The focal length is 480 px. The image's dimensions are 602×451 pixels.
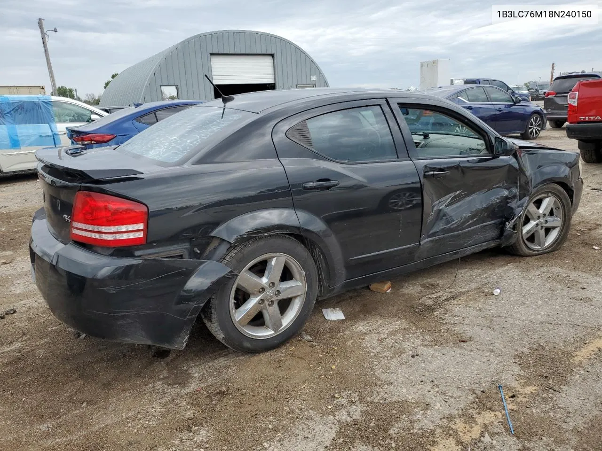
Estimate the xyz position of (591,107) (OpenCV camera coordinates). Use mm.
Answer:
(4675, -1896, 7742)

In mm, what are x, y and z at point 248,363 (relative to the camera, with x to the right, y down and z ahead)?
(-312, 813, 2834)

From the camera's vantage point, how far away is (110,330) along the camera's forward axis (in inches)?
97.7

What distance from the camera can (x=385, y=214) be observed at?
10.5ft

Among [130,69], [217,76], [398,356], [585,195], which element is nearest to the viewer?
[398,356]

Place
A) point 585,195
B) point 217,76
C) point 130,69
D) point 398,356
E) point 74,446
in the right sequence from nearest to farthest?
point 74,446 < point 398,356 < point 585,195 < point 217,76 < point 130,69

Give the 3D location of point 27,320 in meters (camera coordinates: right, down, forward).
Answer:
(-1.98, 0.69, 3.50)

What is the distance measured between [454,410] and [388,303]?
129cm

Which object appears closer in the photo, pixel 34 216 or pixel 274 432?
pixel 274 432

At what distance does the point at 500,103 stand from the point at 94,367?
39.7 ft

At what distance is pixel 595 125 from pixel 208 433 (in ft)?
26.0

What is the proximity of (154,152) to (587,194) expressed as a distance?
6.29 metres

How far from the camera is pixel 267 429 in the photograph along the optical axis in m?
2.28

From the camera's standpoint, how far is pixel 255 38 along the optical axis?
25.5 m

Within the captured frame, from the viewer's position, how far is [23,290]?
13.4ft

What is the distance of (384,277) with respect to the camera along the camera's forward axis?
11.1 feet

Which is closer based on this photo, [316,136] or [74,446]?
[74,446]

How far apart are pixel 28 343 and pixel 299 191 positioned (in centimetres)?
205

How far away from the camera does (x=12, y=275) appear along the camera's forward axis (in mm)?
4469

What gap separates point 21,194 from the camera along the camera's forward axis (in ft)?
28.3

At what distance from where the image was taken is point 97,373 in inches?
110

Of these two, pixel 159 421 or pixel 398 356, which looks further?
pixel 398 356

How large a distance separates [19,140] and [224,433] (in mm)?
9646
